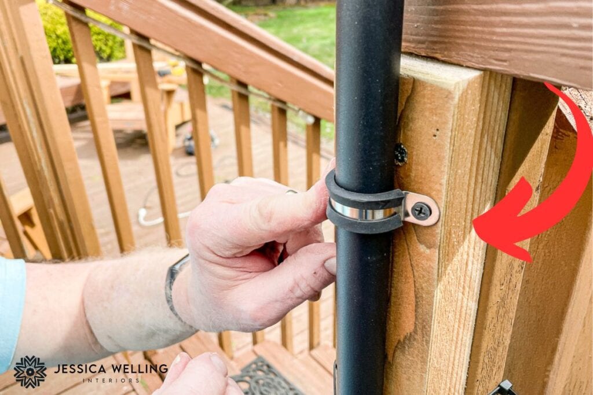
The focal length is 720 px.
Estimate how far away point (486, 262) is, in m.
1.05
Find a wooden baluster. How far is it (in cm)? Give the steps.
Pixel: (242, 149)
Endpoints: (237, 80), (253, 343)
Apparent size = √((253 − 237)² + (343 − 80)²) = 263 px
Physical size ≈ 70.0 cm
Depth = focal length × physical size ÷ apparent size = 720 × 70.0 ÷ 263 = 191.6 cm
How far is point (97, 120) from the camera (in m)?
1.81
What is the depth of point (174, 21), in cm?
166.7
